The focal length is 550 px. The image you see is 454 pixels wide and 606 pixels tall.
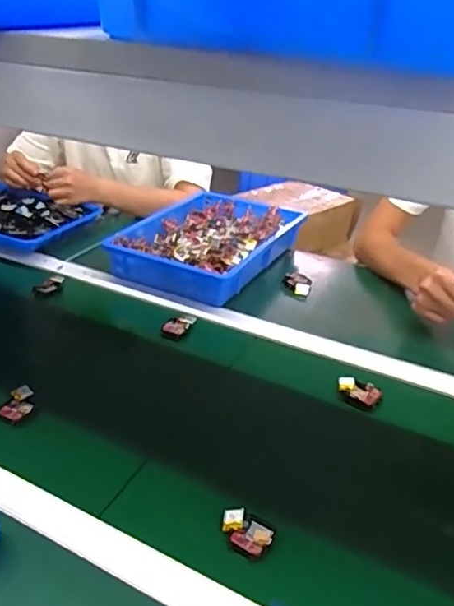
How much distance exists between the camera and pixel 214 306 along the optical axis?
87.7 centimetres

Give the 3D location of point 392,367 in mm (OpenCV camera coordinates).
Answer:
(214, 88, 747)

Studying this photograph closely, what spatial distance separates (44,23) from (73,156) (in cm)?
101.9

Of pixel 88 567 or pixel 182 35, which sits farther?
pixel 88 567

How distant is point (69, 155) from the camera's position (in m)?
1.289

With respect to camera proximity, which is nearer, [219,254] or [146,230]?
[219,254]

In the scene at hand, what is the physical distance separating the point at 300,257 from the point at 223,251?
0.246m

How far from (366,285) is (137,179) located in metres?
0.591

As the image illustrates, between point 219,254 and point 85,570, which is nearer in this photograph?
point 85,570

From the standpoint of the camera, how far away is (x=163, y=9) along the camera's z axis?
0.904ft

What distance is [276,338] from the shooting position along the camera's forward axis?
805mm

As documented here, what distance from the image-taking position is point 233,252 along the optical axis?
92.4 centimetres

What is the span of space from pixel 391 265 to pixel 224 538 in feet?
1.978

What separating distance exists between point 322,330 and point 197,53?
0.655 m

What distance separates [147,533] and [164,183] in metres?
0.863

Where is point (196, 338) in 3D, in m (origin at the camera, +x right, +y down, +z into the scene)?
(-0.045, 0.054, 0.808)

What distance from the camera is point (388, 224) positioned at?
3.402 feet

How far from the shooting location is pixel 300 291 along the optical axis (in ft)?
3.064

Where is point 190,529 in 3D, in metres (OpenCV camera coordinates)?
(-0.035, 0.216, 0.507)

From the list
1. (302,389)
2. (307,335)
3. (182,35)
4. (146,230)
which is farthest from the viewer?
(146,230)

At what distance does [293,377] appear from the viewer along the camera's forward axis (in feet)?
2.401

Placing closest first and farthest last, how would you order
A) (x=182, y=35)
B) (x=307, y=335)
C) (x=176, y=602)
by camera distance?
(x=182, y=35) → (x=176, y=602) → (x=307, y=335)

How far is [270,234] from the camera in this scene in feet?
3.302
